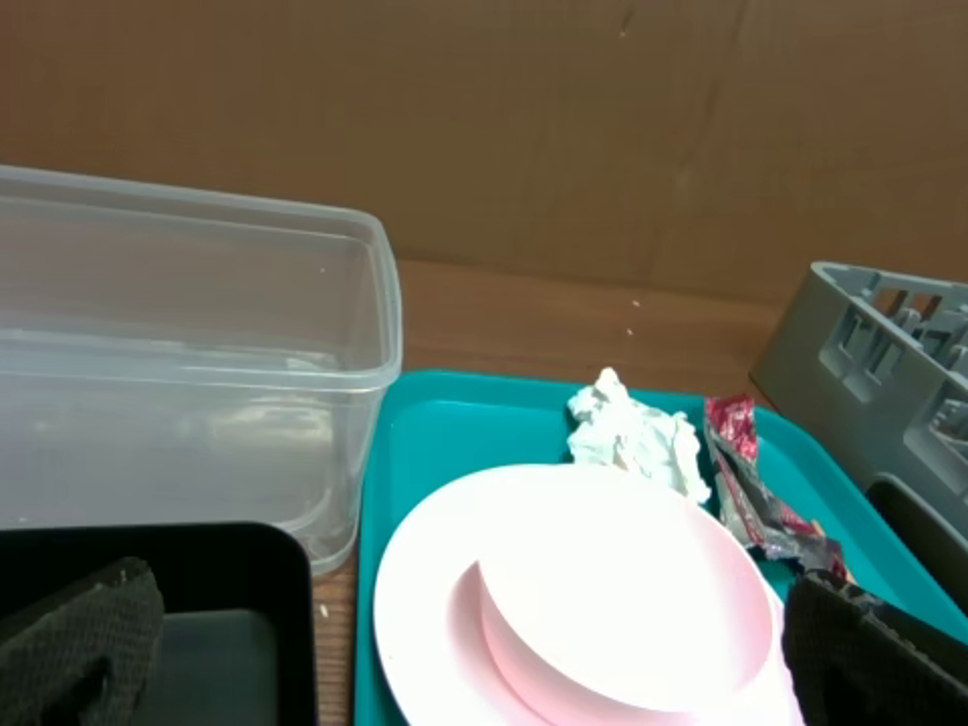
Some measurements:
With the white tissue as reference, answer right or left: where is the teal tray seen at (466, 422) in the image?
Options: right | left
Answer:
left
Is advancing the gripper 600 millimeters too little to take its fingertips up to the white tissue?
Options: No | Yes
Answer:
No
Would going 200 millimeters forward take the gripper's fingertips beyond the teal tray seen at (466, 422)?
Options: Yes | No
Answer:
No
